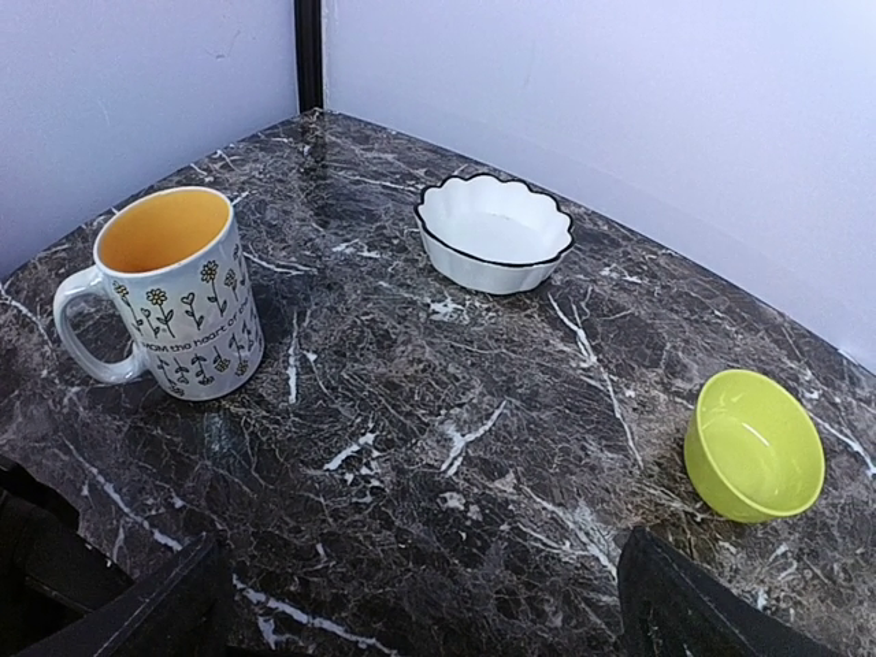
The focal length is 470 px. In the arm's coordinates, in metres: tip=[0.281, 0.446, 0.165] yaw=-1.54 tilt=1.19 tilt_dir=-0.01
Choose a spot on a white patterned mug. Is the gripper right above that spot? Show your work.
White patterned mug: pixel (151, 281)
Going straight down, the gripper lands at: (395, 634)
Error right in the image ~ -0.136 m
Error up in the image ~ 0.135 m
Image right, in the arm's axes = (cos(yaw), sin(yaw)) = (cos(-1.54), sin(-1.54)) = (0.031, -1.000)
Image up, in the arm's axes = (-sin(yaw), cos(yaw)) = (1.000, 0.031)
Move = error right * image right + error up * image up = -0.136 * (0.031, -1.000) + 0.135 * (1.000, 0.031) = (0.131, 0.140) m
Goal = tip + move = (0.281, 0.446) + (0.131, 0.140) = (0.412, 0.586) m
Length of the move = sqrt(0.131**2 + 0.140**2) = 0.192 m
Lined up (within 0.02 m)? 0.192 >= 0.02, so no
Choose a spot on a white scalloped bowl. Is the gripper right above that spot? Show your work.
White scalloped bowl: pixel (497, 236)
Going straight down, the gripper lands at: (395, 634)
Error right in the image ~ 0.083 m
Error up in the image ~ 0.333 m
Image right, in the arm's axes = (cos(yaw), sin(yaw)) = (cos(-1.54), sin(-1.54)) = (0.031, -1.000)
Image up, in the arm's axes = (-sin(yaw), cos(yaw)) = (1.000, 0.031)
Move = error right * image right + error up * image up = 0.083 * (0.031, -1.000) + 0.333 * (1.000, 0.031) = (0.336, -0.073) m
Goal = tip + move = (0.281, 0.446) + (0.336, -0.073) = (0.617, 0.373) m
Length of the move = sqrt(0.336**2 + (-0.073)**2) = 0.344 m
Lined up (within 0.02 m)? 0.344 >= 0.02, so no
